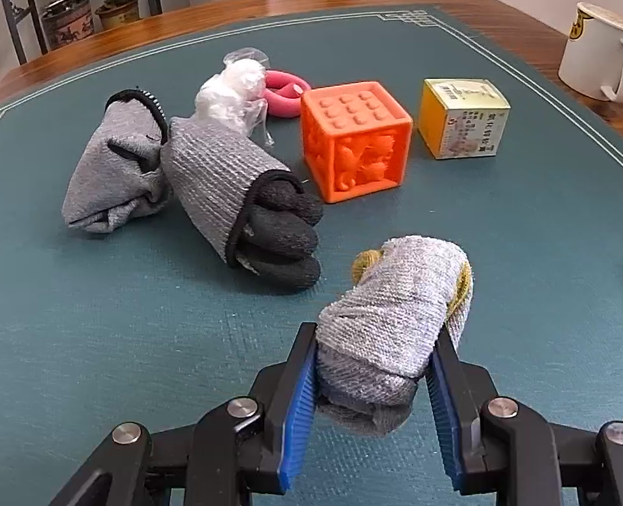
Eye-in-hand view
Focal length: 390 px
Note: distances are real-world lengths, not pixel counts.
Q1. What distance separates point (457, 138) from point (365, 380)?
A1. ~20.8 centimetres

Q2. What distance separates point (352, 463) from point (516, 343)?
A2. ~9.9 centimetres

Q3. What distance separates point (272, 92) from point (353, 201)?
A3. ~13.3 centimetres

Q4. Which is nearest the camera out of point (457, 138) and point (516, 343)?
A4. point (516, 343)

